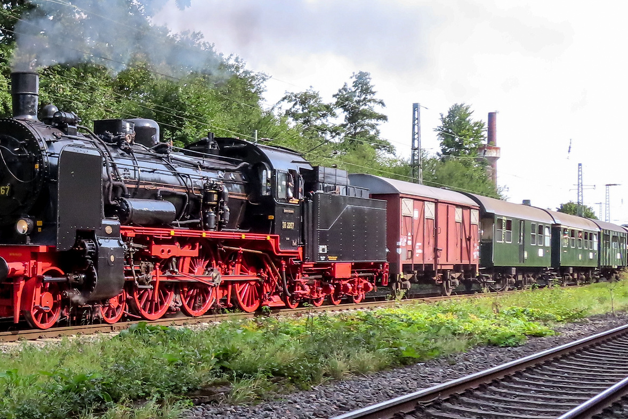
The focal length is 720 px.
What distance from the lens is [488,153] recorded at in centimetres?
6507

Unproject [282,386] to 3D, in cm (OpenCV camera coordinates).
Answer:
(-35, 193, 788)

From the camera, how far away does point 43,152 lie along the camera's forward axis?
10.8 m

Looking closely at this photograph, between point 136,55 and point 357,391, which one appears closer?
point 357,391

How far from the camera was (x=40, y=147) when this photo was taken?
10.8 meters

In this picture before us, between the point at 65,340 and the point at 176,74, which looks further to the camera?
the point at 176,74

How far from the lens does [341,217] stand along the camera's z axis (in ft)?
57.0

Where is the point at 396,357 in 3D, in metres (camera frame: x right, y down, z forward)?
(1.11, 2.01, 9.88)

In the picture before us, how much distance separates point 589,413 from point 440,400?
138cm

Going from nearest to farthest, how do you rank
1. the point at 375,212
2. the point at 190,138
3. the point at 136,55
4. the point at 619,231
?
the point at 375,212, the point at 136,55, the point at 190,138, the point at 619,231

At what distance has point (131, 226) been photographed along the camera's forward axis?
12.0 metres

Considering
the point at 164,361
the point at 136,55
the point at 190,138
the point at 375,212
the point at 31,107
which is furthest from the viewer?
the point at 190,138

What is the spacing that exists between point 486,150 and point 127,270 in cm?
5636

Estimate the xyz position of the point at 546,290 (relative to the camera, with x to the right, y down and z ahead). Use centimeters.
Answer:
(722, 250, 2284)

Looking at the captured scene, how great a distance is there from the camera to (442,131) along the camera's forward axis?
2499 inches

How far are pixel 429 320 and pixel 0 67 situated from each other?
1720 centimetres

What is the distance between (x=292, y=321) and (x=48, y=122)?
5.36m

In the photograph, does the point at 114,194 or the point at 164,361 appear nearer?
the point at 164,361

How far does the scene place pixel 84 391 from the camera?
20.8 feet

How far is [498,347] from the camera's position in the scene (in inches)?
463

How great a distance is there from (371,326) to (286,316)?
289cm

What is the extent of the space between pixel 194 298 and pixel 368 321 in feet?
11.6

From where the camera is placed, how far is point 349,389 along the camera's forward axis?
25.9 ft
